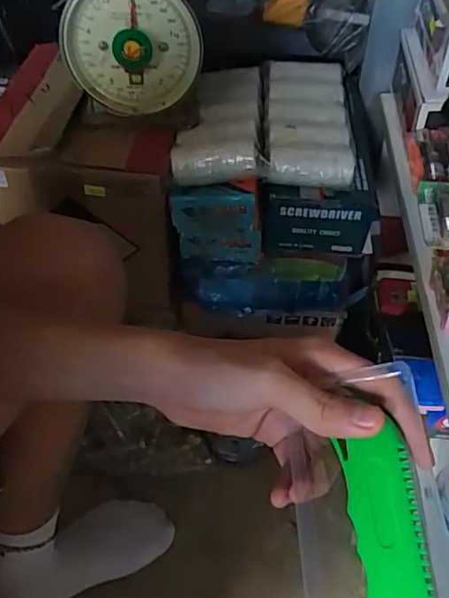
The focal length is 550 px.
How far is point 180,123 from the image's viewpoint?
60.7 cm

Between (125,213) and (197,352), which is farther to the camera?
(125,213)

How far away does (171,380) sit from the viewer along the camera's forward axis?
304 mm

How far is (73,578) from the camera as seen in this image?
2.074ft

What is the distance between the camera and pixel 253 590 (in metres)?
0.702

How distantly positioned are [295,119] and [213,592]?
58.6cm

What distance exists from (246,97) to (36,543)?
53.9 centimetres

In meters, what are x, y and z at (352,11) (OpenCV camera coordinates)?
(0.170, -0.381, 0.705)

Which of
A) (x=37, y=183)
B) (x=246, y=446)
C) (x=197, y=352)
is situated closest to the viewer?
(x=197, y=352)

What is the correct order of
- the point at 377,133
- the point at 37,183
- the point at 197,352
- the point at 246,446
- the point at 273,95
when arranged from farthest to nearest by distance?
the point at 377,133 → the point at 246,446 → the point at 273,95 → the point at 37,183 → the point at 197,352

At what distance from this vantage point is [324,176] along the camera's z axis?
56.9cm

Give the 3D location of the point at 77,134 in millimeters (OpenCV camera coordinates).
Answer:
(-160, -179, 594)

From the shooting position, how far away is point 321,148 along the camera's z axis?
0.578 metres

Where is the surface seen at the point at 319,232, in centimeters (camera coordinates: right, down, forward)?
(10.8, -7.5, 61.0)

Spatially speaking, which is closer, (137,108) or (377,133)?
(137,108)

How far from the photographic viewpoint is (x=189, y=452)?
2.497 feet

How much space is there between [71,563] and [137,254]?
35.9 centimetres

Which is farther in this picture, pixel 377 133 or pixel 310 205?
pixel 377 133

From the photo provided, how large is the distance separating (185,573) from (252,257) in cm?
41.5

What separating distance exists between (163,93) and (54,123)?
0.608ft

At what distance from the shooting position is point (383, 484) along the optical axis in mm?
264

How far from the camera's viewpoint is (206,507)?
75.7cm

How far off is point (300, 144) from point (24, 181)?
0.961 feet
